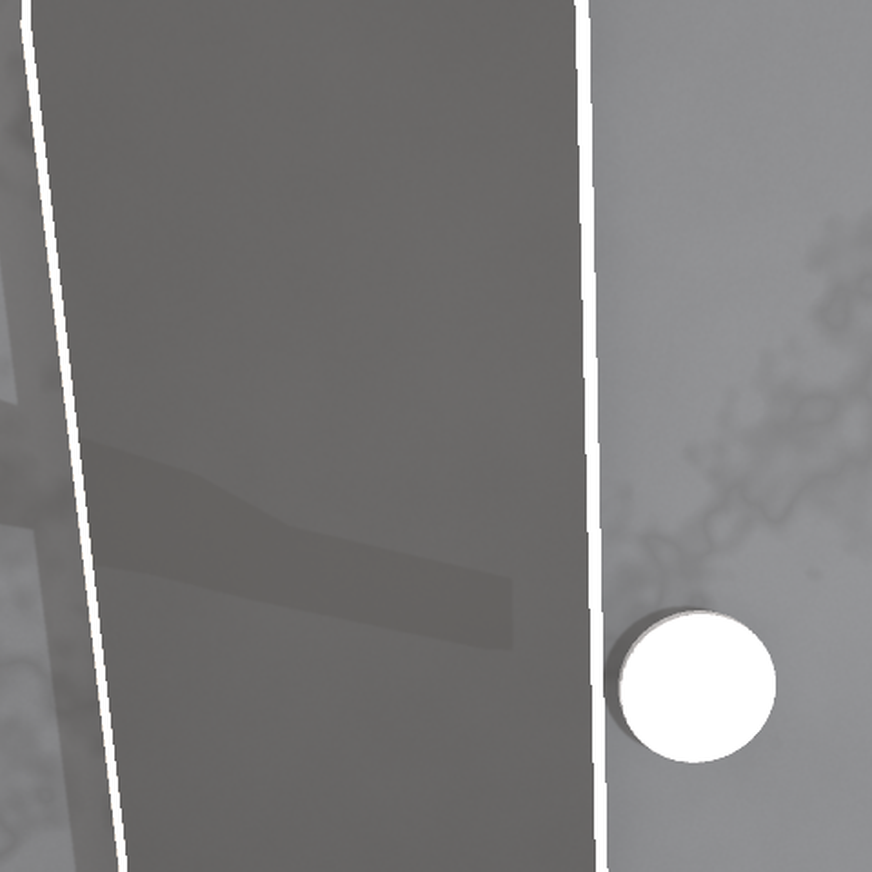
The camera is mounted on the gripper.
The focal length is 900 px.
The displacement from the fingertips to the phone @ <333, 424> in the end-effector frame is 2 cm left, 4 cm up and 4 cm forward.
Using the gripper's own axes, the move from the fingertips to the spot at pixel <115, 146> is 5 cm left, 8 cm up and 4 cm forward.
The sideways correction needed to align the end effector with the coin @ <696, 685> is 3 cm right.
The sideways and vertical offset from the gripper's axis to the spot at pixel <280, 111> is 3 cm left and 8 cm up.
